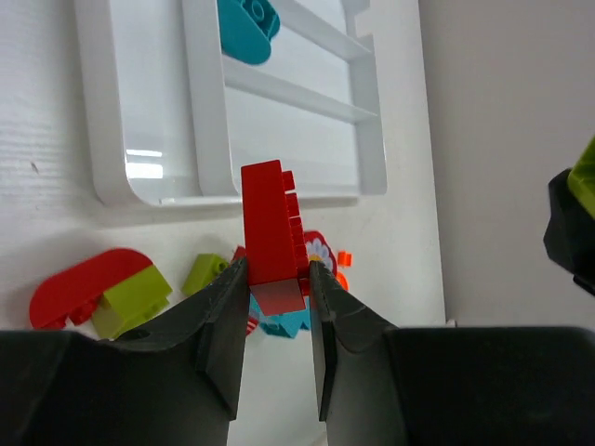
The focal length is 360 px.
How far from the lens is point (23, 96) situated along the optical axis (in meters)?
0.191

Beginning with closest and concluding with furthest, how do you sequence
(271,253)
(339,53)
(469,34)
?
(271,253)
(339,53)
(469,34)

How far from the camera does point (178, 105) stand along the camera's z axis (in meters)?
0.264

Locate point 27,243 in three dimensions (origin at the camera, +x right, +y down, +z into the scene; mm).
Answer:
(-143, 8, 189)

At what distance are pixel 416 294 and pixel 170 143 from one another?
486mm

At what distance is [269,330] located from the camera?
317 mm

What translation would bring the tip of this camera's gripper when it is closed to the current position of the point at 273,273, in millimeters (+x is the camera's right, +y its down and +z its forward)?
(-4, 1, -11)

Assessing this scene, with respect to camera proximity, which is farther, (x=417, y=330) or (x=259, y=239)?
(x=259, y=239)

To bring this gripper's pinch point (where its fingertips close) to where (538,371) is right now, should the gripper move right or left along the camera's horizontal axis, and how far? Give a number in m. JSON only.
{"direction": "right", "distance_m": 0.027}

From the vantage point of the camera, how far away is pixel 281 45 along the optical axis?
361mm

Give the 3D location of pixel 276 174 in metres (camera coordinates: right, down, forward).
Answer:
(-0.011, -0.025, 0.167)

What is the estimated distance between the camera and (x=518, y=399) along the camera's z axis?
0.030 m

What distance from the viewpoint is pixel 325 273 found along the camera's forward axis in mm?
126

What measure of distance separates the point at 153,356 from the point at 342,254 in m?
0.385

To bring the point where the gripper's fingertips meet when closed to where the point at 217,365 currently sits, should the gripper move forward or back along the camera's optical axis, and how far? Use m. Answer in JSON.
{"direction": "back", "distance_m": 0.069}

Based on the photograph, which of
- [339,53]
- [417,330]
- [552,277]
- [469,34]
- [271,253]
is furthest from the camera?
[469,34]

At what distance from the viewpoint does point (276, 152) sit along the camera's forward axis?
34.5 cm

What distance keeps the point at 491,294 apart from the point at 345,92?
50.9 cm

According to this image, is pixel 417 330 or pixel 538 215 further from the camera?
pixel 538 215

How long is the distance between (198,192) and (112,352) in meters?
0.241

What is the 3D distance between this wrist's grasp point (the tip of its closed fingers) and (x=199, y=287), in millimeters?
123

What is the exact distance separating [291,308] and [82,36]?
0.197 meters

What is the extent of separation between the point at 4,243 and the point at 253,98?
218mm

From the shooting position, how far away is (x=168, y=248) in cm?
25.3

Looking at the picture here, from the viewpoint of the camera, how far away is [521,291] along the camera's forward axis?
681 mm

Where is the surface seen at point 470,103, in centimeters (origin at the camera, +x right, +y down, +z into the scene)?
(33.8, -24.6, 71.1)

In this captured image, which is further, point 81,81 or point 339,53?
point 339,53
